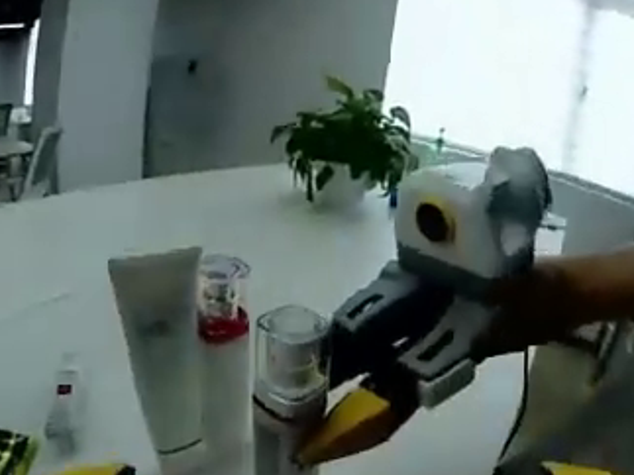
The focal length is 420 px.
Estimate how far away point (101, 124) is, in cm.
245.2
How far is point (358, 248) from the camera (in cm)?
85.2
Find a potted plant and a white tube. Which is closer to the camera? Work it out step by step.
Potted plant: pixel (350, 142), depth ≈ 99.3 cm
White tube: pixel (158, 360), depth ≈ 24.4 cm
Depths: 24.4 < 99.3
Closer: white tube
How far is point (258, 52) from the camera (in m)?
2.73
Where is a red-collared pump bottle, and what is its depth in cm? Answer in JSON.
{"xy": [220, 326], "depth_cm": 27.3}
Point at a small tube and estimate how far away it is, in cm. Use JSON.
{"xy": [63, 393], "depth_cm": 30.6}
